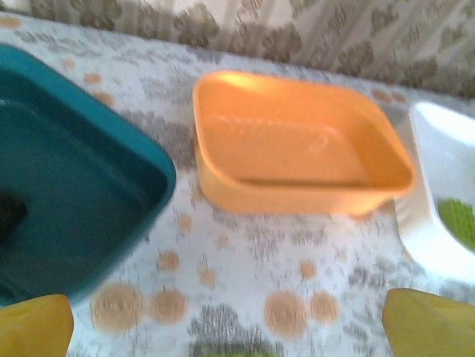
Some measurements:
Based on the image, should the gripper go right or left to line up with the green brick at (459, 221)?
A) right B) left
A
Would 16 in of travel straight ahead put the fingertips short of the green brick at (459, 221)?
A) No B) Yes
A
